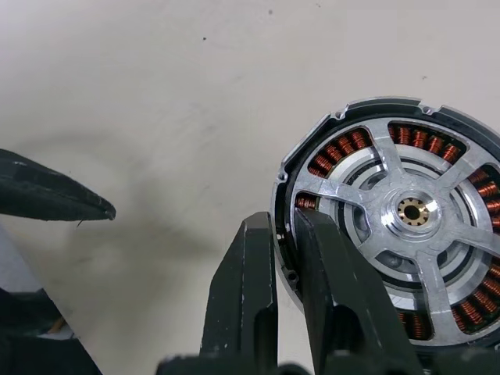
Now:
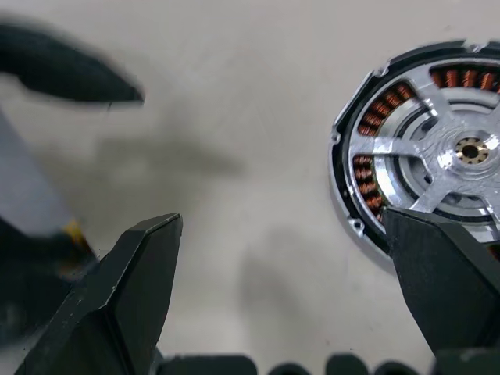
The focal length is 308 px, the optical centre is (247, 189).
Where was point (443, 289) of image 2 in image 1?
on the gripper
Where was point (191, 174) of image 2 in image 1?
[166, 261]
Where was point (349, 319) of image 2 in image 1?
out of view
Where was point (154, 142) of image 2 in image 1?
[128, 230]
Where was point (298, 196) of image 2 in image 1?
hidden
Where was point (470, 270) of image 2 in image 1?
on the gripper
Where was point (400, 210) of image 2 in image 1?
on the gripper
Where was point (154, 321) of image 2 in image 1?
on the gripper
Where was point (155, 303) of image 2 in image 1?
on the gripper
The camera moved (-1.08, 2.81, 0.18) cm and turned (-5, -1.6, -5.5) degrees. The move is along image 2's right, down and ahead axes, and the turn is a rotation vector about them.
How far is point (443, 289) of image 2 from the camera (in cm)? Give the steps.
Match in image 1: it moves with the camera, so can't triangulate
Depth by eye: about 7.2 cm
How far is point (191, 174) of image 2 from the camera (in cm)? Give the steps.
Match in image 1: (166, 261)
Lens distortion: small
Corrected for the turn = (166, 261) rotated by (5, 1.6, 5.5) degrees = (171, 225)
Shift in y = 225 - 174 = 51 px
Pixels from centre = 225 - 189 = 36 px
Depth = (focal length * move down - pixels from centre * move ahead) / shift = (308 * 2.81 - 36 * 0.18) / 51 = (865.48 - 6.48) / 51 = 859 / 51 = 16.8 cm
